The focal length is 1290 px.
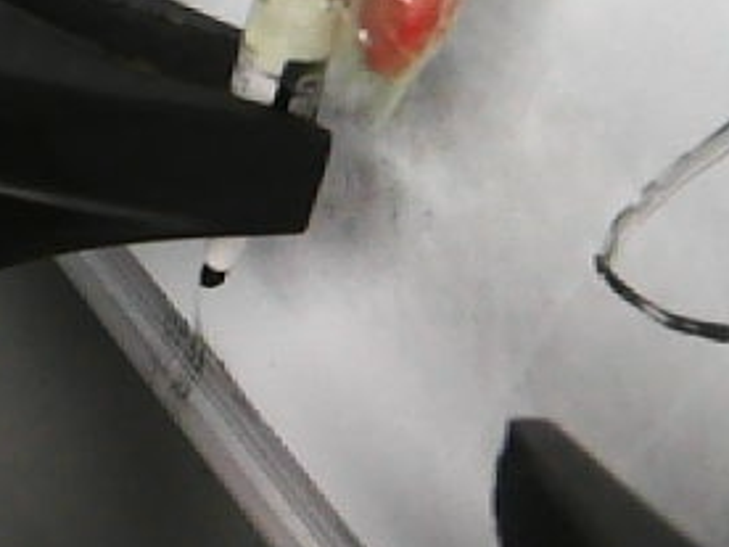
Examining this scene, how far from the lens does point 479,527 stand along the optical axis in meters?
0.262

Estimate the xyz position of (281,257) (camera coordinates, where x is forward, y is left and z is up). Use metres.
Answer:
(0.285, 0.018, 0.003)

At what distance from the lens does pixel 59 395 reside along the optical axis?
109.4 centimetres

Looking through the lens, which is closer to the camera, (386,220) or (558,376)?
(558,376)

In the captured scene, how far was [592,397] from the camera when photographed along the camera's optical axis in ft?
0.783

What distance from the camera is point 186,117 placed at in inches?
7.99

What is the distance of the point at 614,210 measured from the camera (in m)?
0.228

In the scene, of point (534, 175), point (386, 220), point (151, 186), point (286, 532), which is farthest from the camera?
point (286, 532)

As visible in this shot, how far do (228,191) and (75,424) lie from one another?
0.914 meters

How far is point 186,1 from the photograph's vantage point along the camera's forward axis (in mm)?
292

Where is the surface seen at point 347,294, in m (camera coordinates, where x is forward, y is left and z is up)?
(0.274, 0.004, -0.004)

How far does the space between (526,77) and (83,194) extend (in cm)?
8.2

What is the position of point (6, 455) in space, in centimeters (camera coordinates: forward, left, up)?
(112.6, 31.4, -16.1)

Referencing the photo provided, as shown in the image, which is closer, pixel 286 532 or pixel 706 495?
pixel 706 495

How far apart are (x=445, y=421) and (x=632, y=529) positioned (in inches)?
6.52

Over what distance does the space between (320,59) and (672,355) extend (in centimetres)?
7.7

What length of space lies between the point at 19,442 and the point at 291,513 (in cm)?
87.8

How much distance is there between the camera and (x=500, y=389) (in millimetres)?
252

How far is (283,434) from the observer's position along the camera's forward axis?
295mm

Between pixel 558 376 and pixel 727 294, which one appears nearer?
pixel 727 294

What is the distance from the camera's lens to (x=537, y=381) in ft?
0.807

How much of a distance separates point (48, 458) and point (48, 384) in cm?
6.4

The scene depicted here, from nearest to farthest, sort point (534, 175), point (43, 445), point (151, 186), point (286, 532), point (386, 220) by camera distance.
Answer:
1. point (151, 186)
2. point (534, 175)
3. point (386, 220)
4. point (286, 532)
5. point (43, 445)
